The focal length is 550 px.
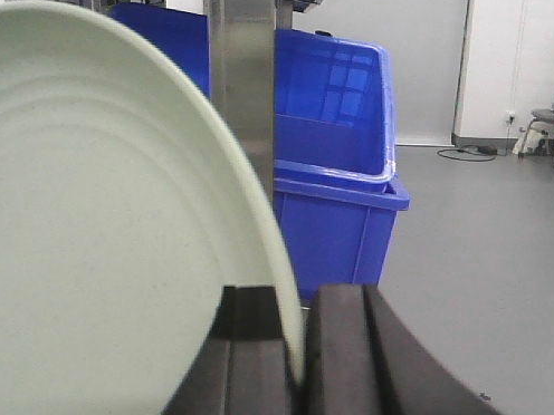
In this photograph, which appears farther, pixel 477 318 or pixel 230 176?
pixel 477 318

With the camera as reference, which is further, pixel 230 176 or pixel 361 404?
pixel 230 176

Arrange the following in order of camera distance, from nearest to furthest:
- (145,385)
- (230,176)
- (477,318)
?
(230,176)
(145,385)
(477,318)

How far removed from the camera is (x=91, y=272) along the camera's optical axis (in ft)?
0.57

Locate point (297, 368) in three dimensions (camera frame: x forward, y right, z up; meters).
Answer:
(0.092, 0.003, -0.026)

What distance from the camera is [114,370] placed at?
6.70 inches

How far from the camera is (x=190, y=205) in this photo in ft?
0.53

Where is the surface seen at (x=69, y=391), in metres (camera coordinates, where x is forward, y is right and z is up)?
(0.173, -0.062, -0.055)

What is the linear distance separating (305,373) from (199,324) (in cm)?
7.0

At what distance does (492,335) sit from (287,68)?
156.4 centimetres

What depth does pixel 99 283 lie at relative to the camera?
6.86 inches

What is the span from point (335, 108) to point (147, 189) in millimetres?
775

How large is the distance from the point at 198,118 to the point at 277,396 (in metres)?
0.08

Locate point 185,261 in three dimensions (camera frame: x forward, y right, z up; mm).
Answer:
(162, -26, -16)

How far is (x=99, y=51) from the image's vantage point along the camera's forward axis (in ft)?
0.52

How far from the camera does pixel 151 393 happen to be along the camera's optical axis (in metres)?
0.16

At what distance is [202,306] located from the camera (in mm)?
158

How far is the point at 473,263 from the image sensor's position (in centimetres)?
262.8

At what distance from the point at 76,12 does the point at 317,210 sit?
50.7 cm

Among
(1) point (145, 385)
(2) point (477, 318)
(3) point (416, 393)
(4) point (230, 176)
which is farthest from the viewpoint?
(2) point (477, 318)

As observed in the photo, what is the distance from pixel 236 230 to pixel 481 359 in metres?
1.98

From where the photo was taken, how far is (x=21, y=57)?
172 millimetres

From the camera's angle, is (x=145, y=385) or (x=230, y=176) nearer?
(x=230, y=176)
